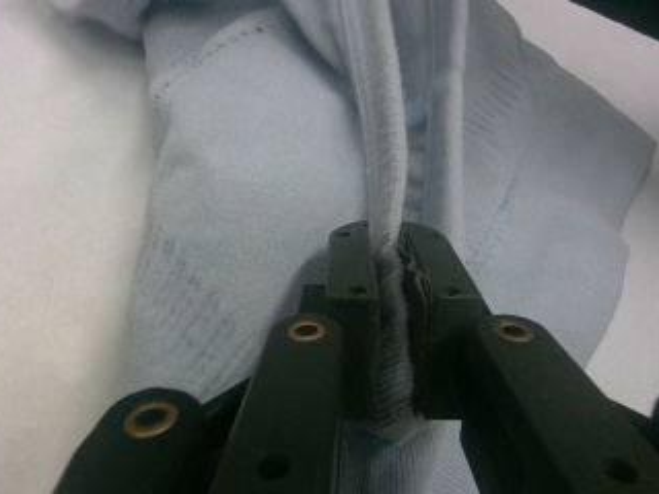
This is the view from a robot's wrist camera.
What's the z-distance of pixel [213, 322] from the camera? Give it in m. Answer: 0.100 metres
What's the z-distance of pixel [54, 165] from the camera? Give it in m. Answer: 0.169 metres
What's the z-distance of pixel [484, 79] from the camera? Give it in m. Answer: 0.199 metres
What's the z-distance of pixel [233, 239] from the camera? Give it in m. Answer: 0.107 metres
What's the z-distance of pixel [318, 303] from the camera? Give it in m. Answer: 0.085 metres
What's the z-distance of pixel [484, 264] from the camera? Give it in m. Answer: 0.157 metres
